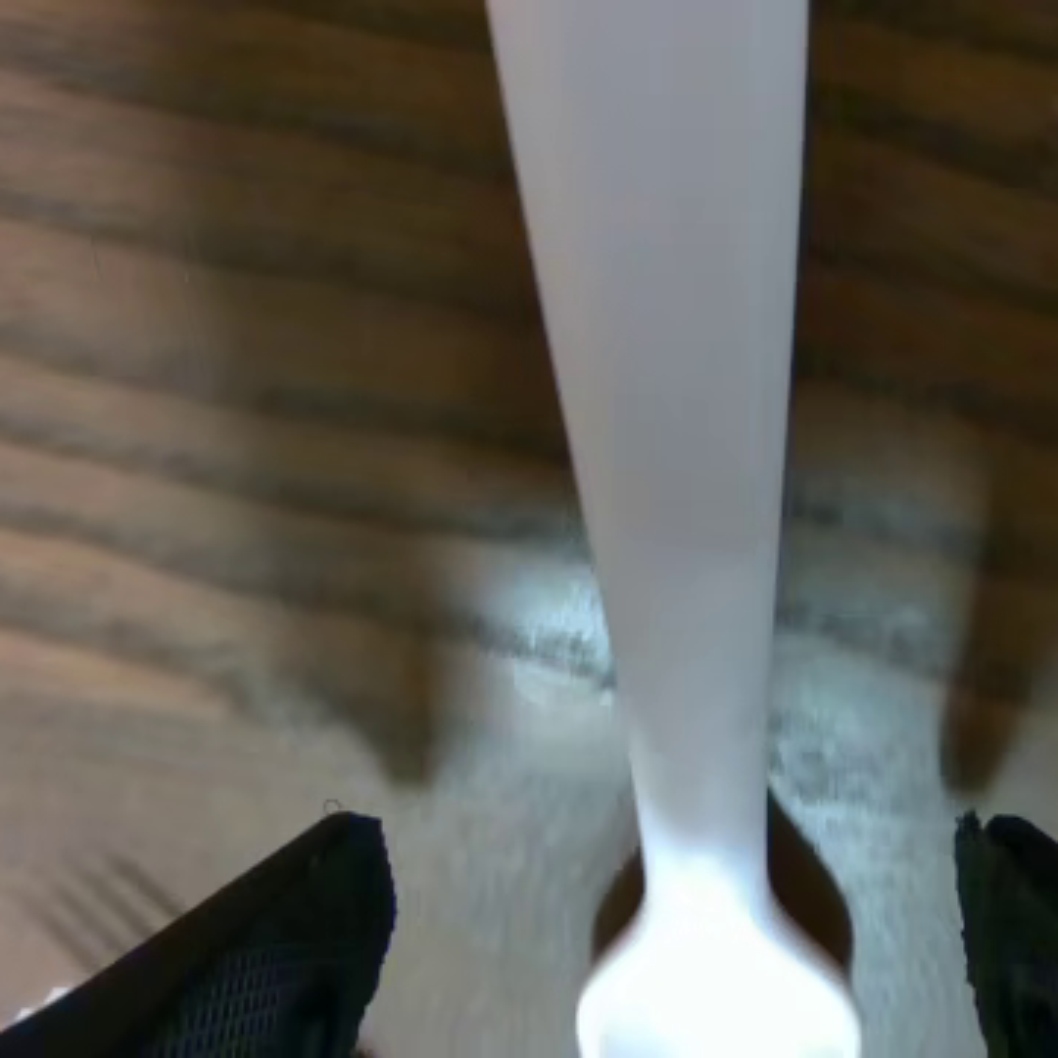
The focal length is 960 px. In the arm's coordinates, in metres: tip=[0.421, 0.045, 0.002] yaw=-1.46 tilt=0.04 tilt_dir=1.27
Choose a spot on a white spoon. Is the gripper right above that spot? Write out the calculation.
White spoon: pixel (650, 83)
Where the gripper would land: (652, 868)
Gap right in the picture ≈ 0.000 m
Gap up in the picture ≈ 0.070 m
Picture right, in the arm's axes = (cos(yaw), sin(yaw)) = (cos(-1.46), sin(-1.46)) = (0.111, -0.994)
Picture up, in the arm's axes = (-sin(yaw), cos(yaw)) = (0.994, 0.111)
Move = gap right × picture right + gap up × picture up = 0.000 × (0.111, -0.994) + 0.070 × (0.994, 0.111) = (0.070, 0.008) m
Target = tip + move = (0.421, 0.045) + (0.070, 0.008) = (0.491, 0.053) m
Length of the move = √(0.070² + 0.008²) = 0.070 m
Lined up (within 0.02 m)? 0.070 ≥ 0.02, so no
